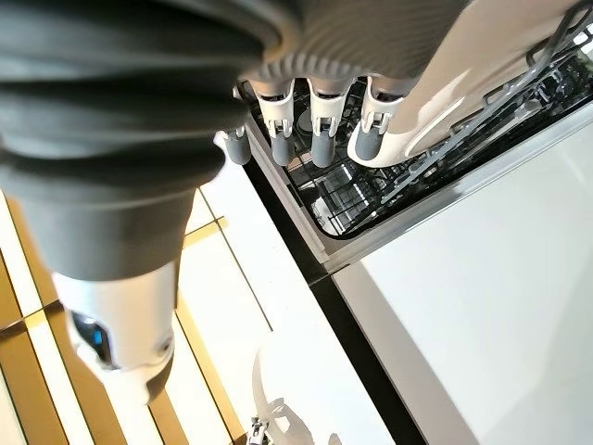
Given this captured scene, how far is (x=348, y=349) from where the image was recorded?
0.26m

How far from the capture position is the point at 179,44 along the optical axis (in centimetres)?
4.3

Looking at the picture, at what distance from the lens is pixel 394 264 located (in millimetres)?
281

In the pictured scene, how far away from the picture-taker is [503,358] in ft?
0.88

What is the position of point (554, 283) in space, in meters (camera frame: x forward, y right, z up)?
(0.284, 0.262, -0.043)

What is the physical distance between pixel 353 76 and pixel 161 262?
2.62 inches

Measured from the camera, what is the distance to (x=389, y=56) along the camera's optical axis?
0.235ft

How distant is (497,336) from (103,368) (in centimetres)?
31.8

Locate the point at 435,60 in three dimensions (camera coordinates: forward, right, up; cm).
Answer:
(12.9, 6.7, 7.8)

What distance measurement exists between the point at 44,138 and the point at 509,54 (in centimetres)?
18.3

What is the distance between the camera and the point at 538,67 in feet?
0.47

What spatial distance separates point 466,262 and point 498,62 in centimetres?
19.3

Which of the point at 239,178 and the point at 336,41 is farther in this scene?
the point at 239,178

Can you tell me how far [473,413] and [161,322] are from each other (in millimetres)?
299

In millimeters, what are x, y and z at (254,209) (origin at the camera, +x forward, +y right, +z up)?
(267, -26, 27)

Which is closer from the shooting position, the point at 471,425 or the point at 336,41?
the point at 336,41

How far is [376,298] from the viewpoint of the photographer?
27.3 cm

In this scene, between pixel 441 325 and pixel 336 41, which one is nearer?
pixel 336 41

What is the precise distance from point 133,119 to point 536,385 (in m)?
0.37

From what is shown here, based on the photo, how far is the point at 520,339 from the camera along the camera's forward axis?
27.2cm

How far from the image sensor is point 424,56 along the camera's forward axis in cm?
7.4
